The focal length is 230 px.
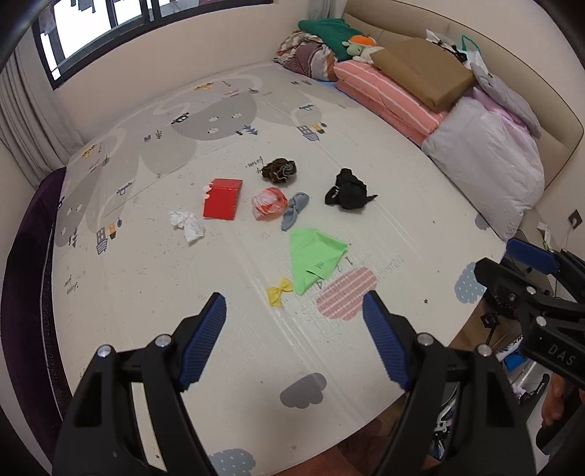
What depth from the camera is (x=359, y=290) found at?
506mm

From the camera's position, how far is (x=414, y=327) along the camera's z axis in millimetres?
458

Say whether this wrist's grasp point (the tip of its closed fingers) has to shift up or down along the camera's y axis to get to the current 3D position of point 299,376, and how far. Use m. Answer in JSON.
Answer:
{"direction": "down", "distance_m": 0.259}

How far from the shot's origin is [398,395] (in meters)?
0.378

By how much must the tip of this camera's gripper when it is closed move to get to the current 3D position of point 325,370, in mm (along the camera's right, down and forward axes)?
(69, 249, 287)

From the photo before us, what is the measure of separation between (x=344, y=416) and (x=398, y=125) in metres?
1.038

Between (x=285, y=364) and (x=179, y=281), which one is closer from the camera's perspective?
(x=285, y=364)

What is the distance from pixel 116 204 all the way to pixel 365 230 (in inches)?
32.70

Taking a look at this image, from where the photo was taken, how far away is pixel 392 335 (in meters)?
0.078

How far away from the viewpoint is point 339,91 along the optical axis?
0.979m

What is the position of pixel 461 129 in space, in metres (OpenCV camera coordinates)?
(0.598, -0.385, 0.564)

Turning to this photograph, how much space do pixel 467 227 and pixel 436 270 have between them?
0.815 feet

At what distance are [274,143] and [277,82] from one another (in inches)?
24.02

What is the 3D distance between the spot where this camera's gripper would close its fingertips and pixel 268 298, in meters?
0.377

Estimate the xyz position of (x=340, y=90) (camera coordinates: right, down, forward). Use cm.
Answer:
(24.6, -78.3, 98.9)

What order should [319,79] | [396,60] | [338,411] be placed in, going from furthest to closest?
1. [319,79]
2. [396,60]
3. [338,411]

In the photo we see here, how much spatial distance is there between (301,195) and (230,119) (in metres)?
0.528

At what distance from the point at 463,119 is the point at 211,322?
36.15 inches

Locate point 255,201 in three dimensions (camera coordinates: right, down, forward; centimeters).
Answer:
(-9.8, -9.3, 56.0)

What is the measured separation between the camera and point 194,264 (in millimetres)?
525

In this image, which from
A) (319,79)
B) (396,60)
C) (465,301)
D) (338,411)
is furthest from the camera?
(319,79)

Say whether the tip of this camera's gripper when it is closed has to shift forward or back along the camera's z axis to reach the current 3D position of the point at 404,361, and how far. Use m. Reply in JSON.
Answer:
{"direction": "back", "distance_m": 0.065}

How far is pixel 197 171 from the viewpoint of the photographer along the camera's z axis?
0.662m

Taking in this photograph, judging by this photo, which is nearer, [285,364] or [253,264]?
[285,364]

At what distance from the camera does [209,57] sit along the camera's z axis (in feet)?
3.345

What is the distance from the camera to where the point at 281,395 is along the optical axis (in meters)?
0.388

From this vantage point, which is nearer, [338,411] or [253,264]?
[338,411]
